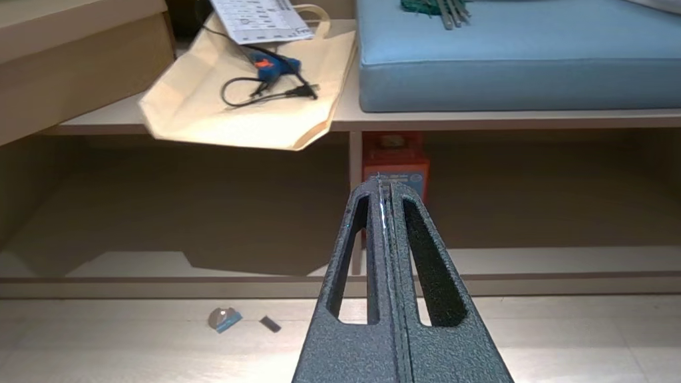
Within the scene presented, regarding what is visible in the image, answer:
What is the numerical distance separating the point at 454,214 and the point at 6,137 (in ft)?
2.814

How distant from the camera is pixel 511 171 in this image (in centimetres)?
113.2

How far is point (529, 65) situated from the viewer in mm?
644

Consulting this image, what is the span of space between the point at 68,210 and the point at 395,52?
889 mm

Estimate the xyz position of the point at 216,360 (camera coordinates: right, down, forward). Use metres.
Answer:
(-0.238, 0.325, 0.817)

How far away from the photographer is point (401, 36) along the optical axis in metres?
0.696

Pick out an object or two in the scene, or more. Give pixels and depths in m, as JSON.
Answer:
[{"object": "shoe shelf", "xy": [583, 258], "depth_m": 0.899}]

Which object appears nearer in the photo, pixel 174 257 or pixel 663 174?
pixel 174 257

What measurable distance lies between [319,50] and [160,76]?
1.022ft

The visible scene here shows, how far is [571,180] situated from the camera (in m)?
1.100

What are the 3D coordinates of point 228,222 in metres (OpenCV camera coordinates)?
(-0.260, 0.072, 1.007)

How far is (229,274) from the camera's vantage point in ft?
2.927

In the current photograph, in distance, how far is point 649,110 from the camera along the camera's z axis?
2.213ft

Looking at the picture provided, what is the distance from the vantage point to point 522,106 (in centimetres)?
67.8

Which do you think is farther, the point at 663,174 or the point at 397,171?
the point at 663,174

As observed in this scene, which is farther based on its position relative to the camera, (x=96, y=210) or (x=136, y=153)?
(x=136, y=153)

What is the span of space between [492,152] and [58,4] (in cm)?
101.7

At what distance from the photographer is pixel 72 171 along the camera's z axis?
46.57 inches
